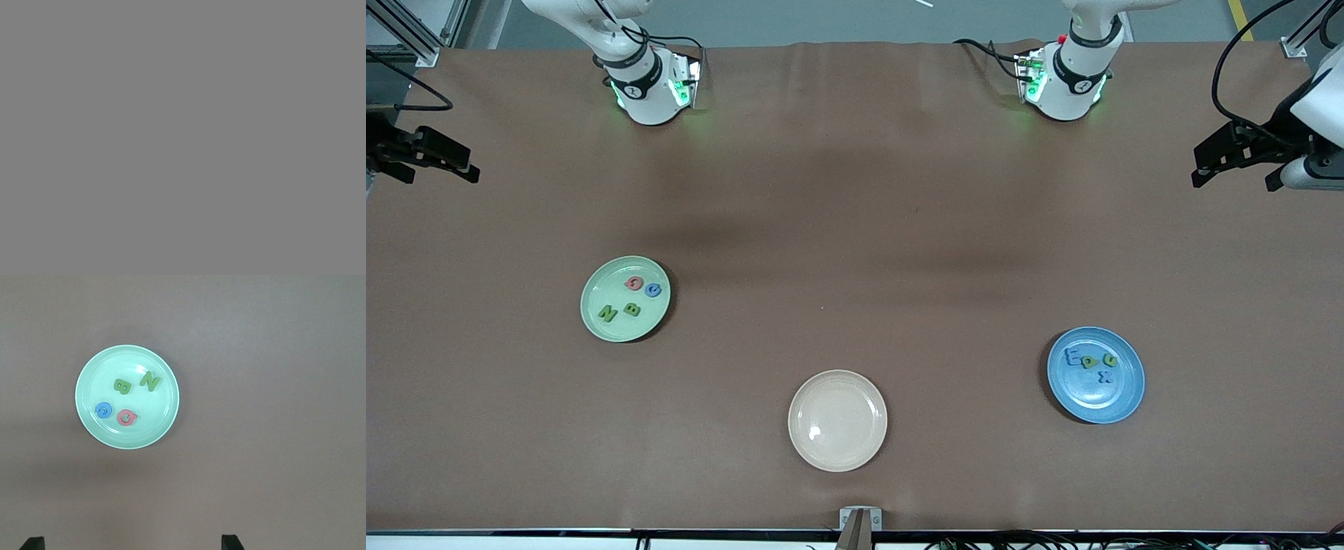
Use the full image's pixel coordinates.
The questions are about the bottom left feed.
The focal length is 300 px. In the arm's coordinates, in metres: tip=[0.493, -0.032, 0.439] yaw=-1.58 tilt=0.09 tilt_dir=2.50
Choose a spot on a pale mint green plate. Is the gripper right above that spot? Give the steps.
Pale mint green plate: pixel (89, 425)
Spot straight below the gripper: (157, 420)
Gap right in the image: about -0.132 m
Gap up in the image: about -0.006 m
Image right, in the arm's axes = (cos(yaw), sin(yaw)) = (cos(-1.58), sin(-1.58)) = (-0.009, -1.000)
Image up, in the arm's axes = (-sin(yaw), cos(yaw)) = (1.000, -0.009)
Move = gap right * image right + gap up * image up = -0.132 * (-0.009, -1.000) + (-0.006) * (1.000, -0.009) = (-0.005, 0.132) m
Goal = tip + move = (0.493, -0.032) + (-0.005, 0.132) = (0.488, 0.100) m
Length of the move = sqrt((-0.005)^2 + 0.132^2) = 0.132 m
Lined up (within 0.02 m)? 0.132 >= 0.02, so no
